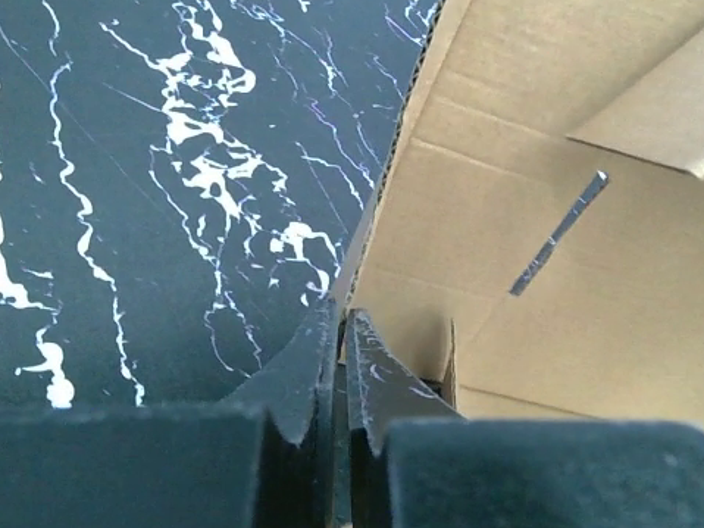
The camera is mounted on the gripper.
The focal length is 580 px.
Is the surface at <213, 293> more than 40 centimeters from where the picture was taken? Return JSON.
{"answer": false}
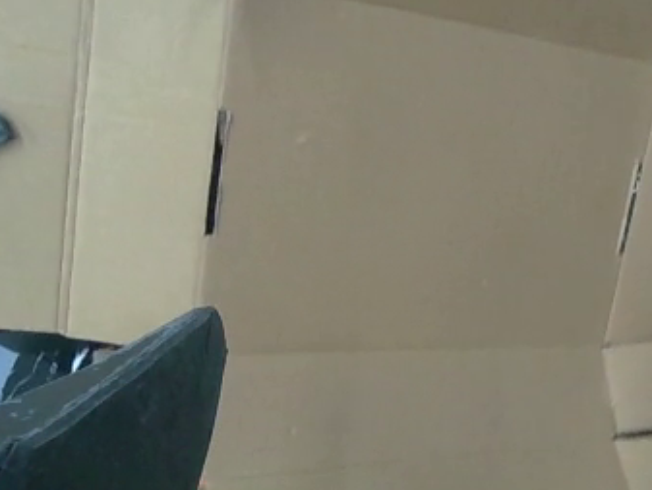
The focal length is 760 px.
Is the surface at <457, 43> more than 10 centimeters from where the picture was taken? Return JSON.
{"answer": true}
